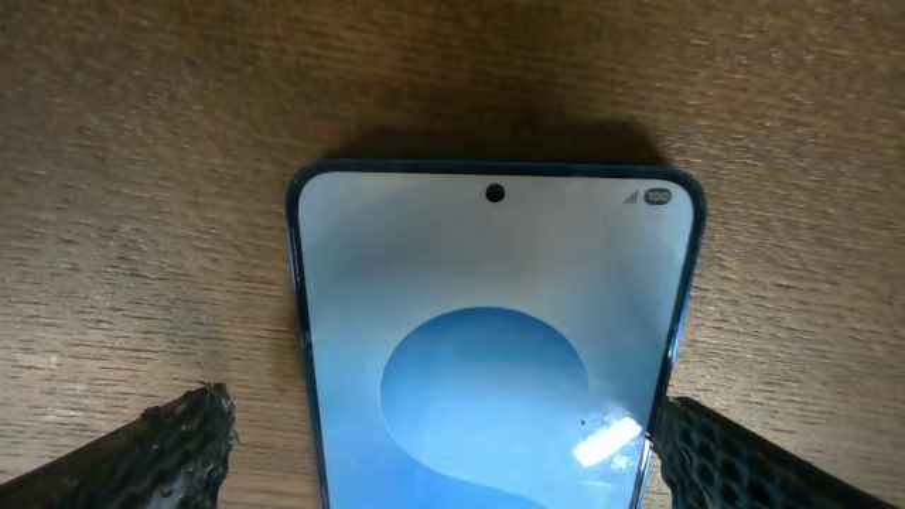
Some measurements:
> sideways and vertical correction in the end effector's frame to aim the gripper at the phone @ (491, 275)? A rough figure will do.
8 mm right / 30 mm up.
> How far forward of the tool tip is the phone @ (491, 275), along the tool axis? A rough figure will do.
7 mm.
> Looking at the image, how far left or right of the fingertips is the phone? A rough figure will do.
8 mm right.
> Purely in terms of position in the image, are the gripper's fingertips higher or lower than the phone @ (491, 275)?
Lower.
